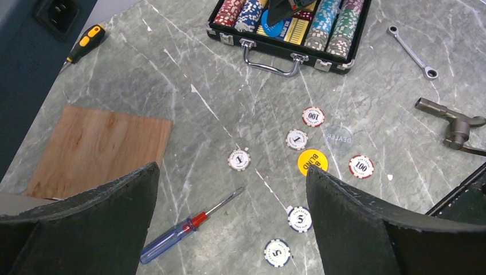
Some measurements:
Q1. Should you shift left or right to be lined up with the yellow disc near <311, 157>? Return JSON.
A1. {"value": "right"}

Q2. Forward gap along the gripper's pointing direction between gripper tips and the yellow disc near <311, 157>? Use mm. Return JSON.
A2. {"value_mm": 164}

